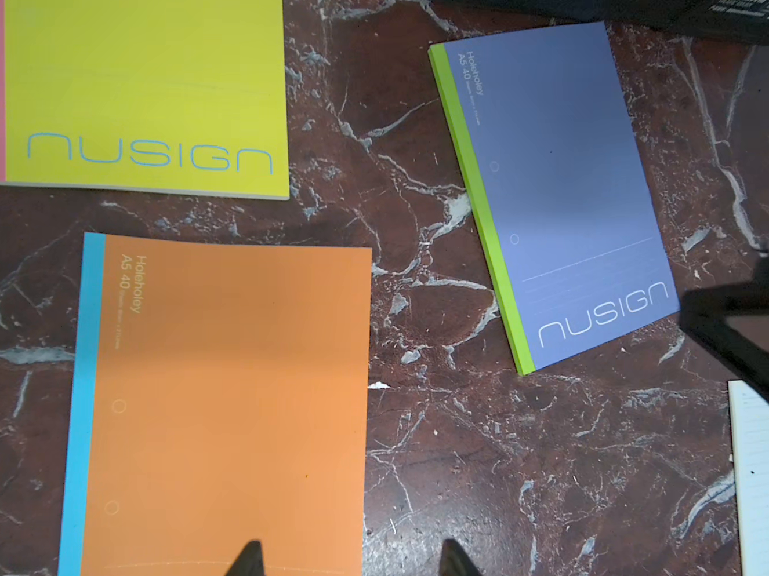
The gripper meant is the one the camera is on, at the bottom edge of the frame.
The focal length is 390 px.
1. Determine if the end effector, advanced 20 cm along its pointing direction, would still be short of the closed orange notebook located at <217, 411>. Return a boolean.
False
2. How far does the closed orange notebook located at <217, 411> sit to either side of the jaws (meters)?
0.069 left
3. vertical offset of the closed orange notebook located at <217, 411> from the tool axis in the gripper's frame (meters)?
0.038 down
